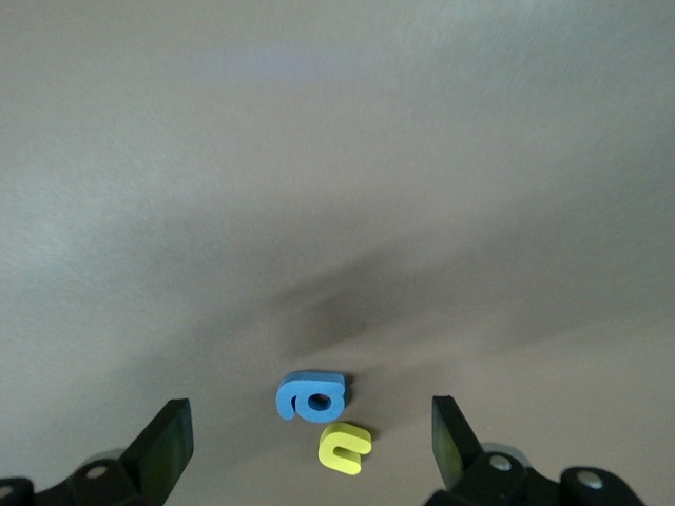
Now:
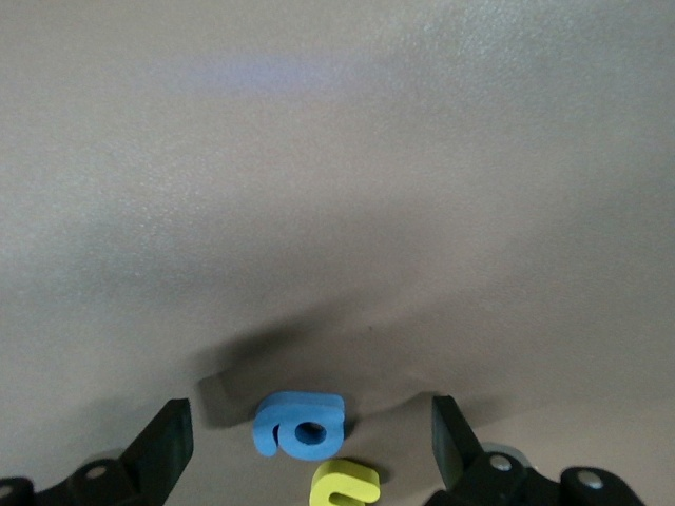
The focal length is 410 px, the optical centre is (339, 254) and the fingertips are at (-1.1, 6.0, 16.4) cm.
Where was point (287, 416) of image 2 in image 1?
[302, 390]
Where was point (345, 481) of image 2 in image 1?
[345, 438]
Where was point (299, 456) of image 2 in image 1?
[311, 420]
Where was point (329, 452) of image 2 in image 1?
[333, 416]
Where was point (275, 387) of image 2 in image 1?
[287, 361]
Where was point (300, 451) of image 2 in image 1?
[311, 416]
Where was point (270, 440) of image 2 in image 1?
[289, 407]
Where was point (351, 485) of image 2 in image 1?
[350, 441]
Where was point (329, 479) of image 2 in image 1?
[333, 436]
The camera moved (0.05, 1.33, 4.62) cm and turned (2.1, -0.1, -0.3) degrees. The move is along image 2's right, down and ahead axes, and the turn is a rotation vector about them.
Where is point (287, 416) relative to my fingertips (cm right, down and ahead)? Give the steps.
Same point in image 1: (302, 390)
Lens distortion: small
With the camera's turn undone = (302, 390) rotated by (-2.1, 0.1, 0.3) degrees = (301, 407)
Parallax in x = 301 - 287 = 14 px
Pixels from centre = 301 - 339 = -38 px
Depth = (focal length * move right - pixels from centre * move ahead) / parallax = (410 * 0.05 - (-38) * 4.62) / 14 = (20.5 - (-175.56)) / 14 = 196.06 / 14 = 14.0 cm
Right of the camera = (x - centre x) * depth / focal length = (287 - 339) * 14.0 / 410 = -1.8 cm
Down from the camera = (y - centre y) * depth / focal length = (416 - 254) * 14.0 / 410 = 5.5 cm
From the fingertips = (right, down, depth) - fingertips = (-1.8, 5.5, 14.0) - (-1.1, 6.0, 16.4) = (-0.7, -0.5, -2.4) cm
Would closing now pinch that exact spot? yes
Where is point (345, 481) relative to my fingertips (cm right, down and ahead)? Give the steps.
Same point in image 1: (345, 438)
Lens distortion: small
With the camera's turn undone = (345, 438) rotated by (-2.1, 0.1, 0.3) degrees = (345, 456)
Parallax in y = 456 - 481 = -25 px
Pixels from centre = 456 - 254 = 202 px
Depth = (focal length * move down - pixels from centre * move ahead) / parallax = (410 * 1.33 - 202 * 4.62) / (-25) = (545.3 - 933.24) / (-25) = -387.94 / (-25) = 15.5 cm
Right of the camera = (x - centre x) * depth / focal length = (345 - 339) * 15.5 / 410 = 0.2 cm
Down from the camera = (y - centre y) * depth / focal length = (481 - 254) * 15.5 / 410 = 8.6 cm
From the fingertips = (right, down, depth) - fingertips = (0.2, 8.6, 15.5) - (-1.1, 6.0, 16.4) = (1.3, 2.6, -0.9) cm
Would closing now pinch that exact spot? no
